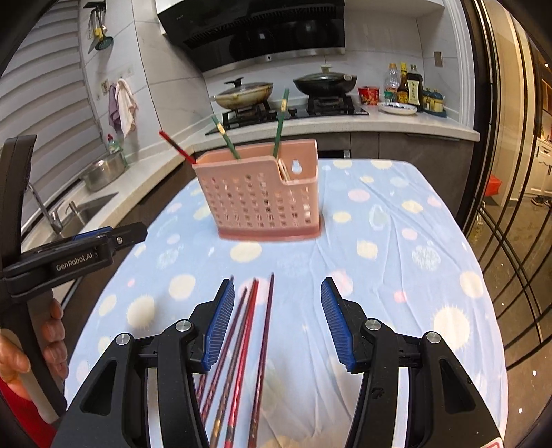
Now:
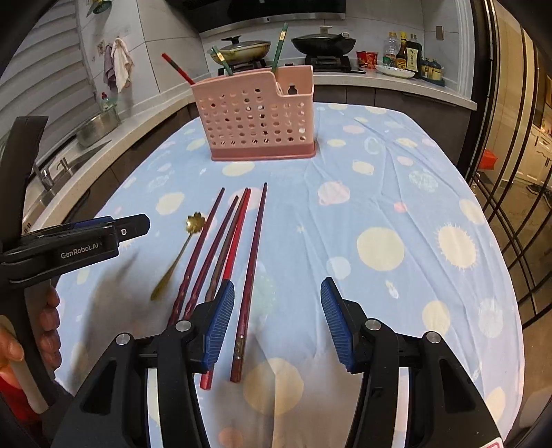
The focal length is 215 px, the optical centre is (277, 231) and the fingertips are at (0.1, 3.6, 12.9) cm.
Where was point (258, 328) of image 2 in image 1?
[268, 414]
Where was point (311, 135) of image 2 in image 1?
[316, 216]
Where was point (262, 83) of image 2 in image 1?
[265, 169]
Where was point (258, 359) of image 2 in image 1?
[268, 436]
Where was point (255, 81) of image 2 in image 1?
[258, 166]
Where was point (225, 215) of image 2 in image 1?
[236, 308]
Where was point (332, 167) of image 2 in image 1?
[336, 251]
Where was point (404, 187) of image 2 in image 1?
[406, 269]
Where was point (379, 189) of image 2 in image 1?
[381, 277]
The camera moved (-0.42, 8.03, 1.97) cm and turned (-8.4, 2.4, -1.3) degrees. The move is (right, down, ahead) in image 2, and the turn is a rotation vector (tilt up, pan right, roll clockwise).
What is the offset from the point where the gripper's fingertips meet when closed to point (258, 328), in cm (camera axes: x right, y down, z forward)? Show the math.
Same point in image 1: (268, 414)
Lens distortion: too large to triangulate
Depth ≈ 16.2 cm
Right of the camera ≈ -1.5 cm
Down from the camera ≈ 7.9 cm
Offset = (right, down, depth) - fingertips = (-1.5, 7.9, 16.2) - (0.1, 3.6, 12.9) = (-1.6, 4.3, 3.3) cm
Would closing now pinch that exact spot? no
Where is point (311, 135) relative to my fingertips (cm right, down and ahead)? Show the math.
Same point in image 1: (316, 216)
Lens distortion: too large to triangulate
Depth ≈ 30.3 cm
Right of the camera ≈ 5.2 cm
Down from the camera ≈ -14.8 cm
Offset = (right, down, depth) - fingertips = (5.2, -14.8, 30.3) - (0.1, 3.6, 12.9) = (5.1, -18.4, 17.4) cm
Would closing now pinch that exact spot? no
